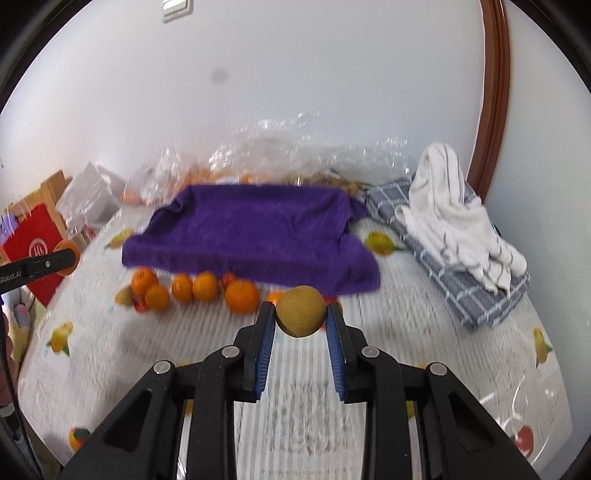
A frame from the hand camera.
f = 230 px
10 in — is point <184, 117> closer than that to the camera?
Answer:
no
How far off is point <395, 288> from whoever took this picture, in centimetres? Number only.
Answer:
28.2
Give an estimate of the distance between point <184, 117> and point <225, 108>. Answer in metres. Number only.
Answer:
0.118
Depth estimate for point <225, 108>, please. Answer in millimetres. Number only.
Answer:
439
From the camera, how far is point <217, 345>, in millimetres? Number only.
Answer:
221
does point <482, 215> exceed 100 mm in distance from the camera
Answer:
yes
